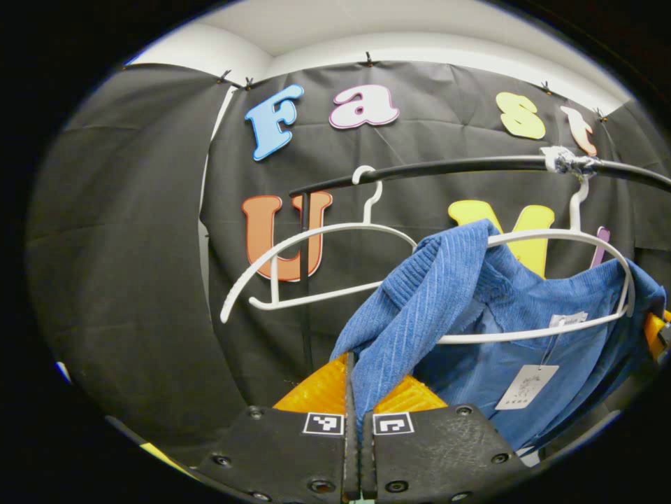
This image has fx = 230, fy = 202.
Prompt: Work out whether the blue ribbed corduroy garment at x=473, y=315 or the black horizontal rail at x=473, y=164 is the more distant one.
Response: the black horizontal rail

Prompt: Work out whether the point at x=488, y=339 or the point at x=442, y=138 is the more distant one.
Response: the point at x=442, y=138

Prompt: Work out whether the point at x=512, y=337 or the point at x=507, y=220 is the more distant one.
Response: the point at x=507, y=220

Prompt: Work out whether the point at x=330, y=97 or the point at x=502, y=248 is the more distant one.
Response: the point at x=330, y=97

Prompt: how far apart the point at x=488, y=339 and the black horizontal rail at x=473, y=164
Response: ~18.0 cm

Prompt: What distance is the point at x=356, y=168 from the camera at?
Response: ~57.6 cm

